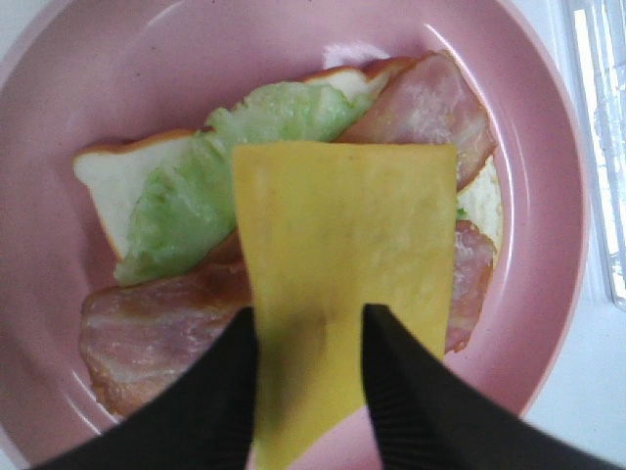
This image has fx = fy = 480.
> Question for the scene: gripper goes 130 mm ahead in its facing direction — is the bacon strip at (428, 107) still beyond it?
No.
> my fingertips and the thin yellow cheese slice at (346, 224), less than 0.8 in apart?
No.
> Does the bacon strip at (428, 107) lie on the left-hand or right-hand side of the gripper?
right
